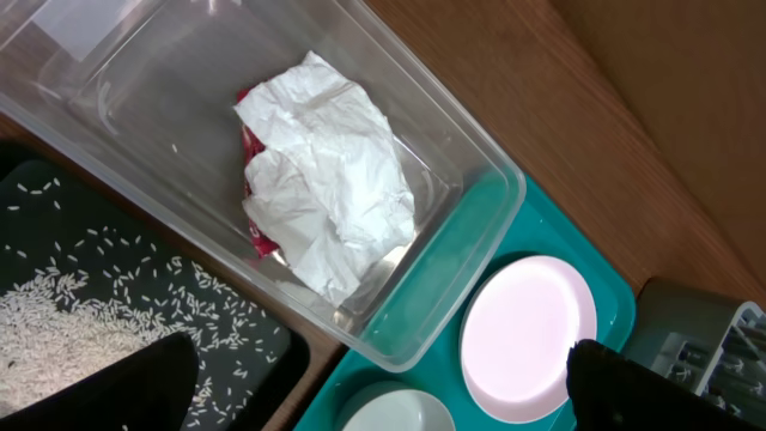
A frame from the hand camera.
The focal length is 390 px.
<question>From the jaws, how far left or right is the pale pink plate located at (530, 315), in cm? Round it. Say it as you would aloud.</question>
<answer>Seventeen centimetres to the right</answer>
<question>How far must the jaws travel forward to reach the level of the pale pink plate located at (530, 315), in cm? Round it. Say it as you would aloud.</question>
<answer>Twenty-eight centimetres</answer>
